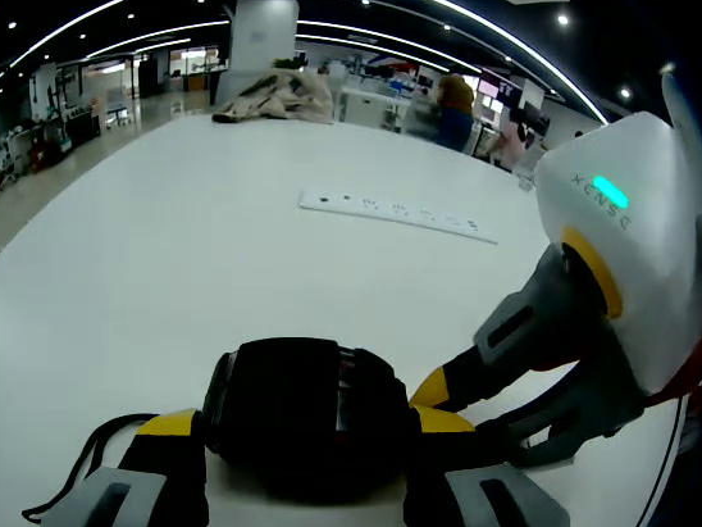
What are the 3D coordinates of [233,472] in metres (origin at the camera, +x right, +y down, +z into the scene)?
(-0.060, 0.113, 0.105)

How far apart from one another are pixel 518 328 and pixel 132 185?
47.2cm

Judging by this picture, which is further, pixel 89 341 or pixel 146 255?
pixel 146 255

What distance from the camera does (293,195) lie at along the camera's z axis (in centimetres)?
34.0

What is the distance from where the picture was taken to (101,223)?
22.4 centimetres

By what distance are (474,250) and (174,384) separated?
357 millimetres

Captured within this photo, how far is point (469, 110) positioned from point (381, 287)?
9.579ft

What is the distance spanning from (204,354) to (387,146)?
64.1 cm

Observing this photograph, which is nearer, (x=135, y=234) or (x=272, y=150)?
(x=135, y=234)

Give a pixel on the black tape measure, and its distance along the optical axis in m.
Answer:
(305, 407), 0.067 m

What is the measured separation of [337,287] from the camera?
0.230m

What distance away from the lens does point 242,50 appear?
11.744ft

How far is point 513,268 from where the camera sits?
1.095 feet

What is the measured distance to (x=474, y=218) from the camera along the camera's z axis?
0.423 meters

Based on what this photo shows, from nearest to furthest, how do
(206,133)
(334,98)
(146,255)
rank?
(146,255)
(206,133)
(334,98)

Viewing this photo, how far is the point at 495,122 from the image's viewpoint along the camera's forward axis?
111.94 inches

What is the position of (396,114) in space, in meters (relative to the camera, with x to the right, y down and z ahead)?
(0.564, -1.710, 2.789)

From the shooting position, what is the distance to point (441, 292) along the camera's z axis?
0.841 feet
